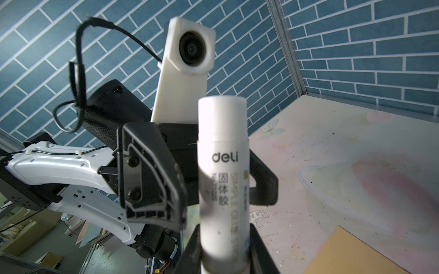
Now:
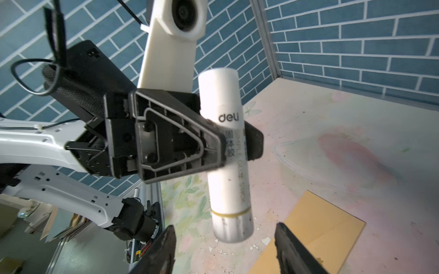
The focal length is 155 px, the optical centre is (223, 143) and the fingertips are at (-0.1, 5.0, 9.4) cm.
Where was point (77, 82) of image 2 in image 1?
[102, 117]
